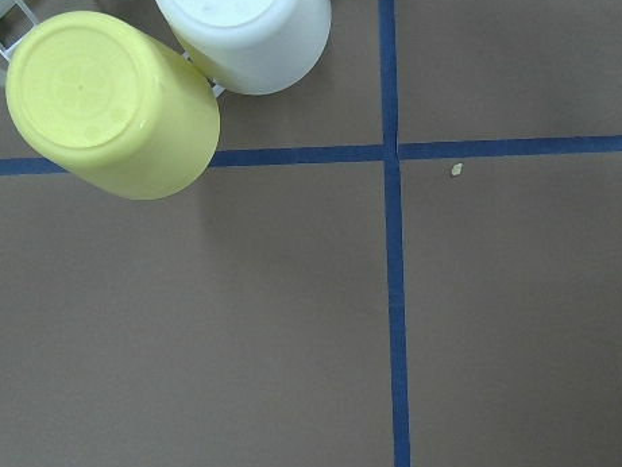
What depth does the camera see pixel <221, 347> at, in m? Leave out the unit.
0.385

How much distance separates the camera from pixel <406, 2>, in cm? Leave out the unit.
38.0

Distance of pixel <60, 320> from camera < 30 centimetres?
No.

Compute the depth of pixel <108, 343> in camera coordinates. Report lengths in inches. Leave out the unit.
15.3

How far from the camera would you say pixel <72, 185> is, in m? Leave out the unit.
0.389

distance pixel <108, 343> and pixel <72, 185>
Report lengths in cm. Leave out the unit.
9.9

